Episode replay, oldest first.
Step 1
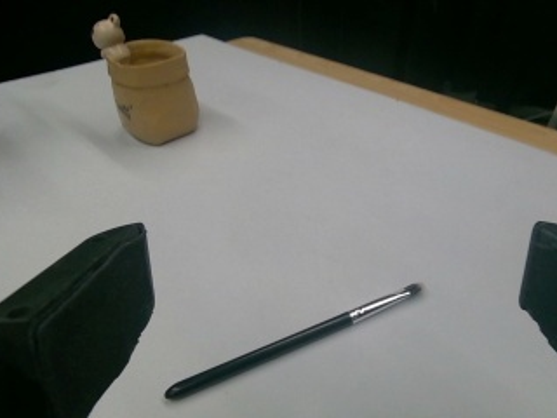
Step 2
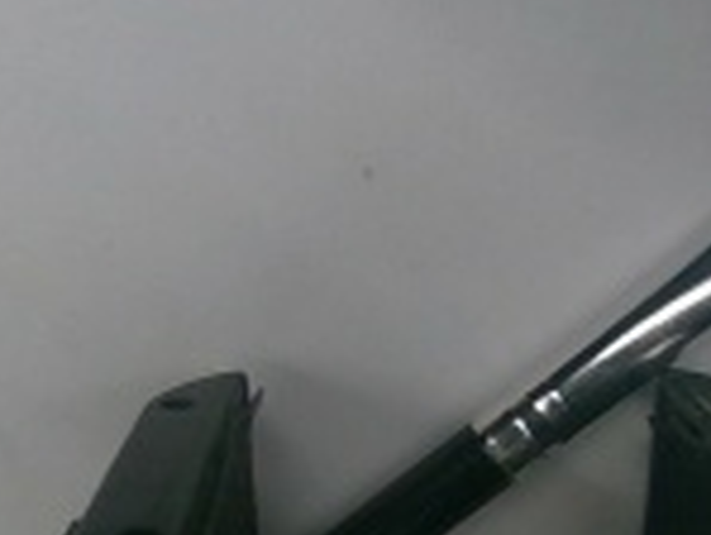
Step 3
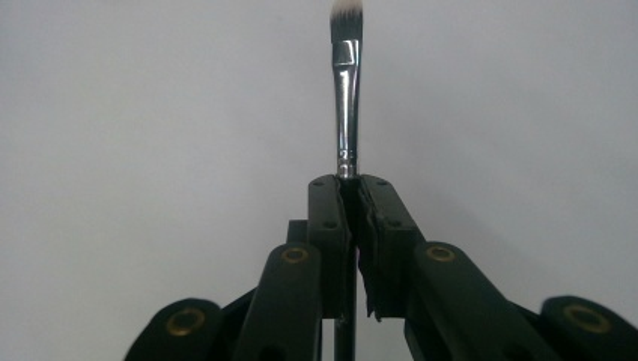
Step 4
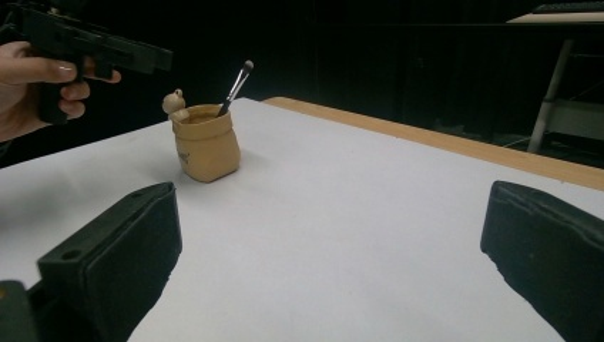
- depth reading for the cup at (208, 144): 36.0 centimetres
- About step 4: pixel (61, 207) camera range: 35.4 centimetres
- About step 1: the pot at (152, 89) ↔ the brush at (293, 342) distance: 25.4 centimetres
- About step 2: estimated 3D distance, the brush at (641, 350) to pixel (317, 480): 3.4 centimetres
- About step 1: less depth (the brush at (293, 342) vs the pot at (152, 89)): the brush
